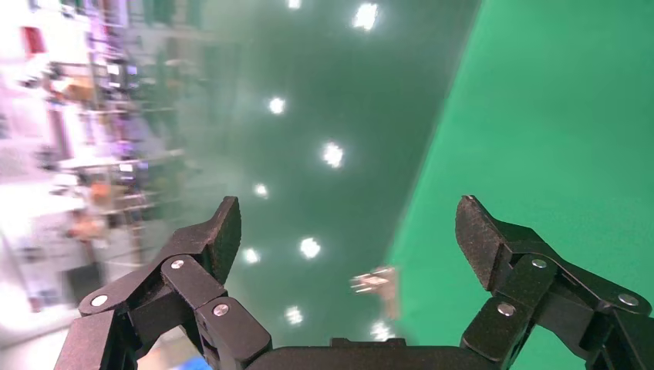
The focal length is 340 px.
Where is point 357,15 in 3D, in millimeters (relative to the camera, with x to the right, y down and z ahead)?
(32, -190, 366)

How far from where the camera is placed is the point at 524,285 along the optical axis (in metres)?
0.094

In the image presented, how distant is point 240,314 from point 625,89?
0.264 m

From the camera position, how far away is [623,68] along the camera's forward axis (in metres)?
0.211

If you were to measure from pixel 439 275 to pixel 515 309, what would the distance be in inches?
10.66

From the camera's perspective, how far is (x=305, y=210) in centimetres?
50.6

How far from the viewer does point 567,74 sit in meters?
0.232

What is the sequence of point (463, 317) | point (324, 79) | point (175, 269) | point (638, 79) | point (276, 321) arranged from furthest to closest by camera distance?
point (276, 321)
point (324, 79)
point (463, 317)
point (638, 79)
point (175, 269)

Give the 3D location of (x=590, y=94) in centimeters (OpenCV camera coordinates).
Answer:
(17.8, -6.4, 22.5)

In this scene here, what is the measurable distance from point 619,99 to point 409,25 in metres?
0.182

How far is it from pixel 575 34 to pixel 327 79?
260mm

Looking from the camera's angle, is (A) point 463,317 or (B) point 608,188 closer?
(B) point 608,188

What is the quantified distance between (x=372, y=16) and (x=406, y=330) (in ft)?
1.150

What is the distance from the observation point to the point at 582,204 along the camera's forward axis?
0.238 metres

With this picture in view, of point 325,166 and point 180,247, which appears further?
point 325,166

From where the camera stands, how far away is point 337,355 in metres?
0.070

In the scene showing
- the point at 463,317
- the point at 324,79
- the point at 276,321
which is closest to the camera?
the point at 463,317

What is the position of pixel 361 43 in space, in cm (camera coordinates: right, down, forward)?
(3.7, -16.1, 36.9)

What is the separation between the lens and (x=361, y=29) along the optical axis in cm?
36.6

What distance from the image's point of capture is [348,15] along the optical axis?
376 mm

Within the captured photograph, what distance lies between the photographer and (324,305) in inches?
20.12

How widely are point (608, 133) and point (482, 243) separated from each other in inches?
6.52

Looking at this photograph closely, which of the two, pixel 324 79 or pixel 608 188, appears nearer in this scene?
pixel 608 188
